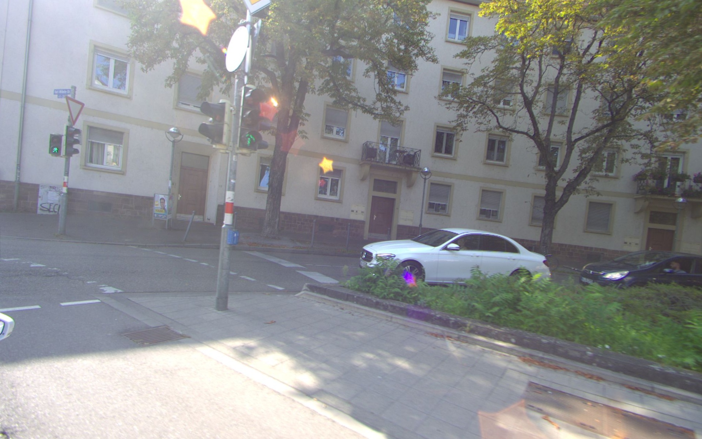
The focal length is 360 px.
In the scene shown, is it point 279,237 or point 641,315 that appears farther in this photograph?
point 279,237

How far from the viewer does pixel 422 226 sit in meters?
17.2

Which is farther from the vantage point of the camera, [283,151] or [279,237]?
[279,237]

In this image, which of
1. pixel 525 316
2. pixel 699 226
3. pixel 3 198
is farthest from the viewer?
pixel 699 226

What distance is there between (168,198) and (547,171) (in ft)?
54.1

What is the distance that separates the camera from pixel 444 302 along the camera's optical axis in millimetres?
5702

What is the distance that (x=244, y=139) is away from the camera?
15.7 ft

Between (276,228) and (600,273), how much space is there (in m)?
10.9

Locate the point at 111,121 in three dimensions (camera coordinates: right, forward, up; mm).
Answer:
(-9660, 14456, 4159)

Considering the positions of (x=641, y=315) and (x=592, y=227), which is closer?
(x=641, y=315)

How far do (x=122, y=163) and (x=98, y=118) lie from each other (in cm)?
180

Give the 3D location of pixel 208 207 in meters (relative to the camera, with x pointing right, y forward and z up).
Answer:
(-6.76, 16.96, 1.00)

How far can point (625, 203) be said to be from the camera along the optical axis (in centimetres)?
1980

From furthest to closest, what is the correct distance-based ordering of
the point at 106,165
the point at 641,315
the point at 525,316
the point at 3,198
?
the point at 106,165
the point at 3,198
the point at 641,315
the point at 525,316

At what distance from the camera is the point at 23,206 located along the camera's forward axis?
13210 millimetres

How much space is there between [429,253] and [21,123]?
48.9 ft

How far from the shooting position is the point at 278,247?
41.5 ft

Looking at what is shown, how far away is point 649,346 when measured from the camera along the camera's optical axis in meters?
4.23

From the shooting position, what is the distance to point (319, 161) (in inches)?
724

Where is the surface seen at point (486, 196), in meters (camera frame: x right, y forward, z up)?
(7.56, 20.40, 1.78)

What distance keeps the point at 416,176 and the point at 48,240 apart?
15.3 m

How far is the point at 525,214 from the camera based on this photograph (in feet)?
66.8

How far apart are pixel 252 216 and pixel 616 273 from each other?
1427cm
